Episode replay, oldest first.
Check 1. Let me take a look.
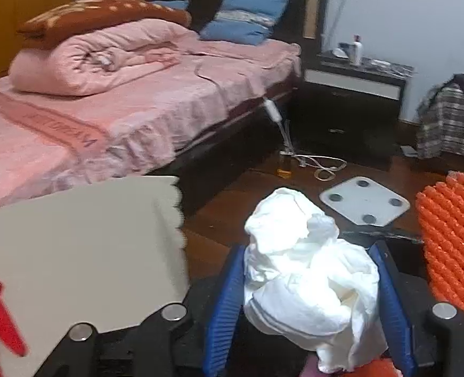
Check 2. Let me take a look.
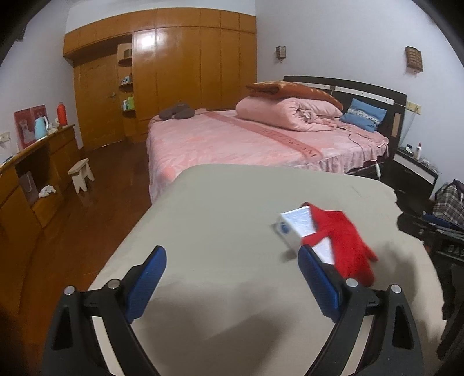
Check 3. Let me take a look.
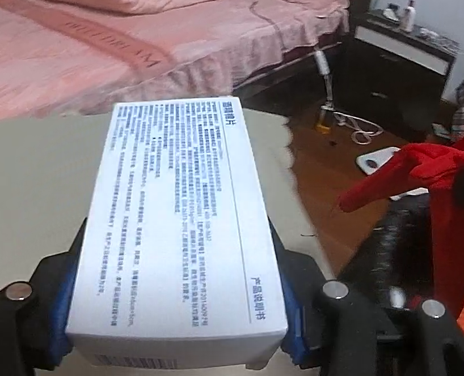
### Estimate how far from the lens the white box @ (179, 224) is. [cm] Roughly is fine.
10

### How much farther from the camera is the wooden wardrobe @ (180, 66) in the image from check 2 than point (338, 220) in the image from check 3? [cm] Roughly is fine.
119

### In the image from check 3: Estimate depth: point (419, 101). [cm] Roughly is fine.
138

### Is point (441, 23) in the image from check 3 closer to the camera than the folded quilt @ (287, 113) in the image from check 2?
no

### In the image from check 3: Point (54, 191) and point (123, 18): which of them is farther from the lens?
point (123, 18)

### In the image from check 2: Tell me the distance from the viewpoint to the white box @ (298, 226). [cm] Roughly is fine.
22

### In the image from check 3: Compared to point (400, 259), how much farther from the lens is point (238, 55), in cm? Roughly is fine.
73

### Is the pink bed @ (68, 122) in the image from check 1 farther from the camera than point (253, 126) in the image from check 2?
no

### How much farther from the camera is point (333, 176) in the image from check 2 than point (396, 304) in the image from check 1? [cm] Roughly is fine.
32

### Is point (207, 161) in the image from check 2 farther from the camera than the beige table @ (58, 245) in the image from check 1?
yes

